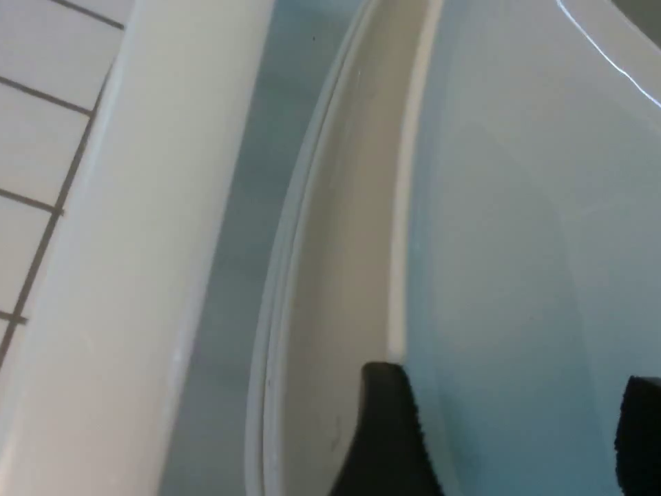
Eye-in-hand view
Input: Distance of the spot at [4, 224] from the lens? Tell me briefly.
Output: 8.1 in or so.
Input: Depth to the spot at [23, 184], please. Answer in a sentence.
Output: It's roughly 8.3 in from the lens.
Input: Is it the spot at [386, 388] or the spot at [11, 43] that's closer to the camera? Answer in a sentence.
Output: The spot at [386, 388] is closer to the camera.
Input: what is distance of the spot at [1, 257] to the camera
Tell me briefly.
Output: 7.9 in, roughly.
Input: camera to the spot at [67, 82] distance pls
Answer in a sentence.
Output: That's 8.9 in.
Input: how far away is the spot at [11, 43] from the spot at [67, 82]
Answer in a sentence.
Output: It comes to 0.9 in.
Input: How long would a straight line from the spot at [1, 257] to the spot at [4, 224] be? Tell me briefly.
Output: 0.5 in
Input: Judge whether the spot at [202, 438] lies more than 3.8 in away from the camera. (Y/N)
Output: Y.
